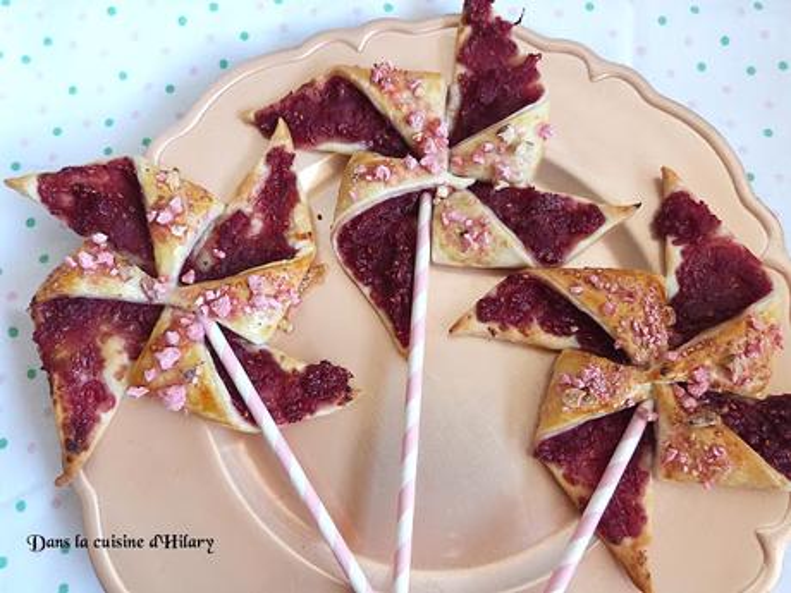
1. I'm trying to figure out if the spot at pixel x=229, y=47 or the spot at pixel x=614, y=385 is closer to the camera. Which?
The spot at pixel x=614, y=385.
2. How far away does the puff pastry pinwheel at x=169, y=294 sit from the point where this was shot? Measure in cm.
46.2 cm.
3. How far are the pink striped straw at x=288, y=459 and the spot at pixel x=678, y=179 from each other? Measure in cm.
17.6 cm.
4. Give me the range from the camera to the pink striped straw at x=288, y=459. Measure in cm.
44.8 cm.
5. Please compute the straight-line distance between the puff pastry pinwheel at x=169, y=294 and the spot at pixel x=253, y=122. Measure in cm.
7.6 cm.
6. Work out how far the spot at pixel x=253, y=122 is from the camera's viewpoint. Measure in cm.
49.1 cm.
7. How far back from the lens is the spot at pixel x=678, y=179? Measure in cm.
48.1 cm.
